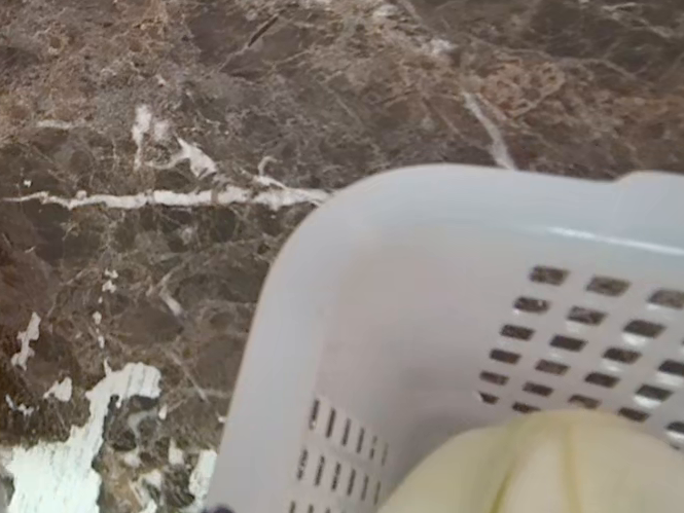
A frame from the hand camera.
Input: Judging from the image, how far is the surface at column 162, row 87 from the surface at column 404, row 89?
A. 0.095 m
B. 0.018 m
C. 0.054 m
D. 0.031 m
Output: A
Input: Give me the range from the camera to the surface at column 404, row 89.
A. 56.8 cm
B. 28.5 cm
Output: B
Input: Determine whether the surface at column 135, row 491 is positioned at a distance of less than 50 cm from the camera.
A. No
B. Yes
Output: B
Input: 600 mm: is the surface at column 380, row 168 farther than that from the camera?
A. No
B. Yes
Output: A
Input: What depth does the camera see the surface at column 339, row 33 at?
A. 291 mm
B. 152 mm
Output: A
